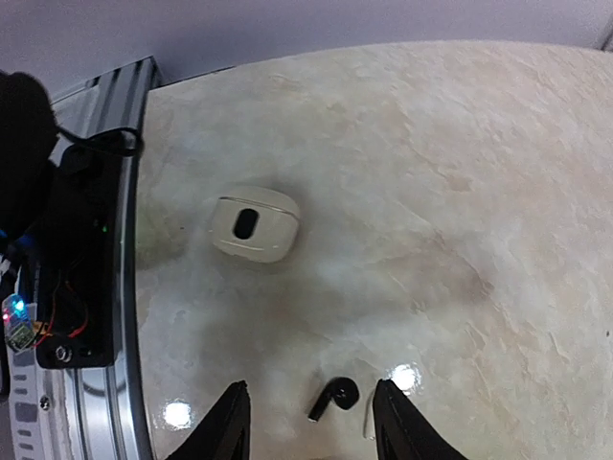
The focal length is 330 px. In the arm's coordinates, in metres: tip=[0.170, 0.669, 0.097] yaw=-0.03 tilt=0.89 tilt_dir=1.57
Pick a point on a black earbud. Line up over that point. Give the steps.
Black earbud: pixel (341, 390)
Where the gripper would land: (318, 389)
Gap right in the image: about 0.012 m
Gap up in the image: about -0.002 m
Image right, in the arm's axes = (cos(yaw), sin(yaw)) = (cos(-0.03), sin(-0.03)) = (1.000, -0.030)
Image up, in the arm's axes = (-sin(yaw), cos(yaw)) = (0.030, 1.000)
Move = gap right * image right + gap up * image up = 0.012 * (1.000, -0.030) + (-0.002) * (0.030, 1.000) = (0.012, -0.002) m
Target = tip + move = (0.170, 0.669) + (0.012, -0.002) = (0.182, 0.667) m
Distance to move = sqrt(0.012^2 + (-0.002)^2) = 0.012 m
Lined up before moving (within 0.02 m)? 0.012 < 0.02, so yes
